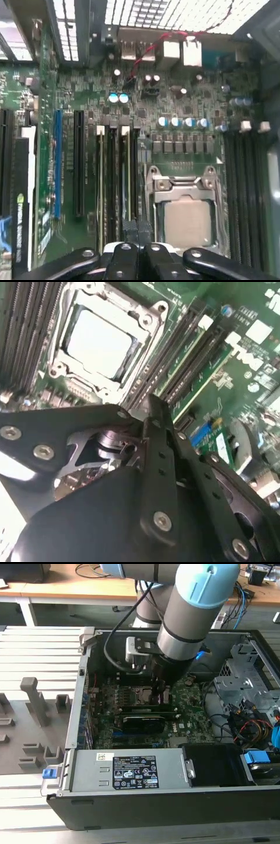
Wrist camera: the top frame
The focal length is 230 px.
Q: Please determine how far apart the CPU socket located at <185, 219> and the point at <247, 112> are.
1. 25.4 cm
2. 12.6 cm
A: 2.
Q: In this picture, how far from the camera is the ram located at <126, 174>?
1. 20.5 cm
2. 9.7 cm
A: 1.
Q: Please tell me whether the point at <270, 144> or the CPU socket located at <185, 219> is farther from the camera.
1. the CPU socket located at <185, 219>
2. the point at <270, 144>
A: 2.
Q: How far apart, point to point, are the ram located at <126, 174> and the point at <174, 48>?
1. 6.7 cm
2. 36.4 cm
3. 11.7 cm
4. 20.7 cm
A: 3.
